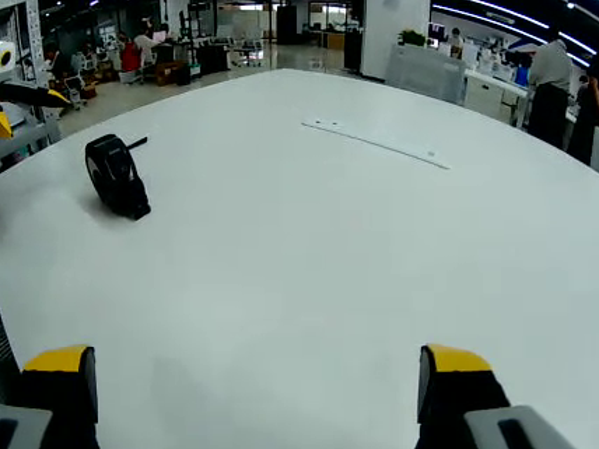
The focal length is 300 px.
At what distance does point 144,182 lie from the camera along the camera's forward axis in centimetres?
36.9

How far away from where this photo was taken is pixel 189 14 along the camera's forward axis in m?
4.007

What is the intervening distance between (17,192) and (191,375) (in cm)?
46.3

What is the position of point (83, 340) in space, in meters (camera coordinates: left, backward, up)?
(0.171, -0.180, -0.098)

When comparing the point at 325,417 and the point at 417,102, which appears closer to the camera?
the point at 325,417

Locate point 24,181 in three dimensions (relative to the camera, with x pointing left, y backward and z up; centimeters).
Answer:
(49.6, -36.1, 7.5)

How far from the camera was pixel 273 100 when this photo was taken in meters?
0.711

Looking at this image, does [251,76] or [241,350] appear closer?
[241,350]

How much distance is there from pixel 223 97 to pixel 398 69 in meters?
1.165

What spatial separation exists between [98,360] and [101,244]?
0.144 m

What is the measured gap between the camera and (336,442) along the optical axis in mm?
150

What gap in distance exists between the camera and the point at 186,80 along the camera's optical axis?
3820 millimetres

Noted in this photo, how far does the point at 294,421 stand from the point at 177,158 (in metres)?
0.401

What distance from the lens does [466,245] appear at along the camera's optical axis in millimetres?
306

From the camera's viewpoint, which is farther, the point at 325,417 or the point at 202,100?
the point at 202,100

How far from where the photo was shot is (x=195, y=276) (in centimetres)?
25.0

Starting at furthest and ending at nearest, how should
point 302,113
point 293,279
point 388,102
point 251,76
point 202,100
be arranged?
1. point 251,76
2. point 388,102
3. point 202,100
4. point 302,113
5. point 293,279

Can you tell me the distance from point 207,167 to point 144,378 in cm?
30.9

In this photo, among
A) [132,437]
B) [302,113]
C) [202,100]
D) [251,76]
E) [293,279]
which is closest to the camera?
[132,437]

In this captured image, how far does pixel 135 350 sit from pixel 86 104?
467.8 cm

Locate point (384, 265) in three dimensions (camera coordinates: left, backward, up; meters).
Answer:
(-0.083, -0.278, -0.039)

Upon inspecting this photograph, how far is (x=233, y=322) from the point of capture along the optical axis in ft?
0.715

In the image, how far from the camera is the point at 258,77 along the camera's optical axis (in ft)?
3.140
